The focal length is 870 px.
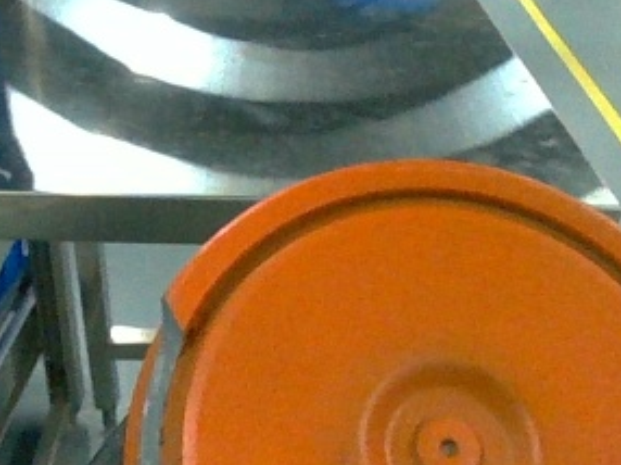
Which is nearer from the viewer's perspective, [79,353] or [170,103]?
[170,103]

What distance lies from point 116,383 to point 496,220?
1440 millimetres

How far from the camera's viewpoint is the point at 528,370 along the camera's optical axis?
0.216 ft

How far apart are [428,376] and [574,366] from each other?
0.035 feet

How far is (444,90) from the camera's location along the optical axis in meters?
0.77

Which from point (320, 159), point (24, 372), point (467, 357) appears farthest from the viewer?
point (24, 372)

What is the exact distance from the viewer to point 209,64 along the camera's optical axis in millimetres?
811

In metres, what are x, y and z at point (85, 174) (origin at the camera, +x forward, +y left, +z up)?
(0.607, 0.158, 0.040)

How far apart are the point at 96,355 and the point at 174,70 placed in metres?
0.71

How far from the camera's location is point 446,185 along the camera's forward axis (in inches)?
2.60

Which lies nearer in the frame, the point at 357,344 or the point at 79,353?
the point at 357,344

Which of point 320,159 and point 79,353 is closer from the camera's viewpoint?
point 320,159

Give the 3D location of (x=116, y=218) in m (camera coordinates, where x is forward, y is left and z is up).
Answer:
(0.590, 0.133, 0.009)

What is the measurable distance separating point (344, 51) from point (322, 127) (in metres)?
0.18

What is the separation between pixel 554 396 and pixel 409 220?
0.02m

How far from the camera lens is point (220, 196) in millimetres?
593

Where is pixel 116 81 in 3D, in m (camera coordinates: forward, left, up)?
(0.763, 0.172, 0.133)

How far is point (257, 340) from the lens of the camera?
66 mm

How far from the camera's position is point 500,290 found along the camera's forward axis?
66mm

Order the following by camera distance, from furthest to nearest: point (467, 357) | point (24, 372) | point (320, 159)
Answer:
point (24, 372) → point (320, 159) → point (467, 357)

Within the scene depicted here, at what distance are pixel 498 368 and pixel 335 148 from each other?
60.3 cm

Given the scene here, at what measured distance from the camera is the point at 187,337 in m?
0.07

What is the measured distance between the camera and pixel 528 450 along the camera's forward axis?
0.216 ft
